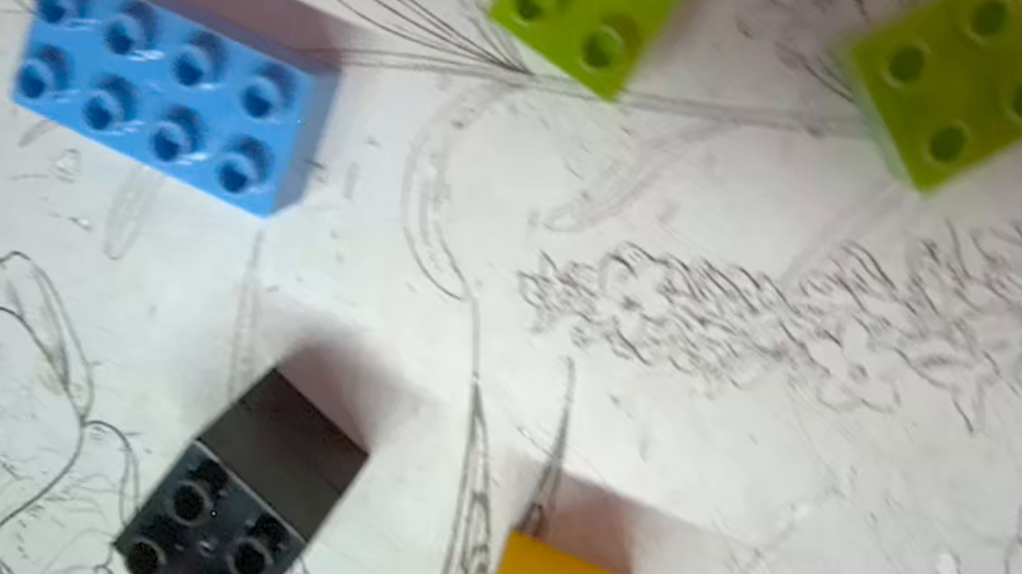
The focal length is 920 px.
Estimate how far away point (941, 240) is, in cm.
19.7
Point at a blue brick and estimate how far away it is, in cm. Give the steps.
Position in the image: (200, 101)
Opposite edges: (30, 29), (314, 149)
Span in the image = sqrt((314 - 30)**2 + (149 - 29)**2) = 308 px
Physical span ~ 6.6 cm
Distance = focal length * physical span / span in the image = 920 * 6.6 / 308 = 19.7 cm
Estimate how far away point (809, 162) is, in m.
0.198
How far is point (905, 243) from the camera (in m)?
0.198
